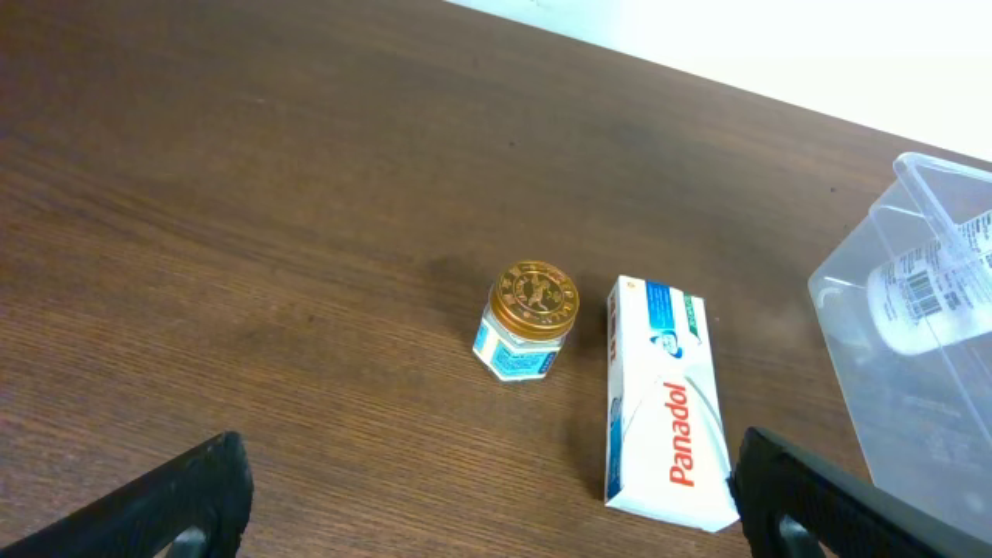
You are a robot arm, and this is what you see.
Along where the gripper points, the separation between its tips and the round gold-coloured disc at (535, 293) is 128 mm.
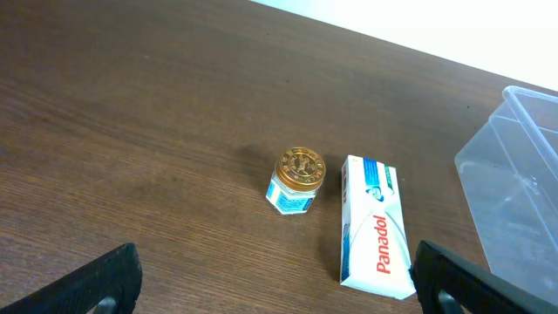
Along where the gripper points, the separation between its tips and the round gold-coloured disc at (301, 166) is 128 mm.
